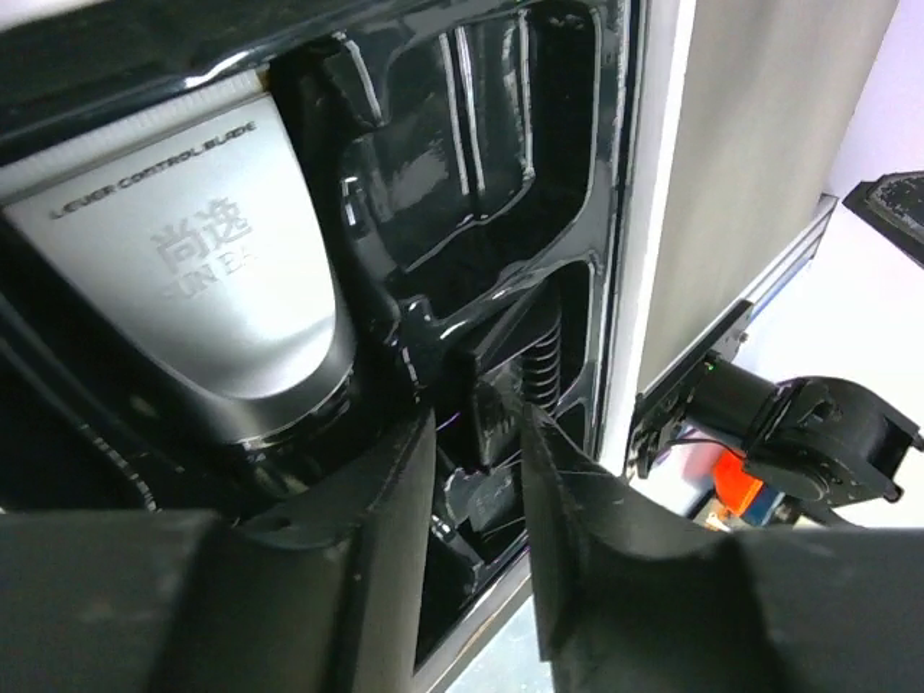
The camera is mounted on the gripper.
Sliding the ribbed black coil seen at x=542, y=361 over to the black moulded tray seen at x=506, y=130 would move it in the image in this vertical direction: up.
Side of the ribbed black coil seen at x=542, y=361 the gripper is on (as seen in the image): left
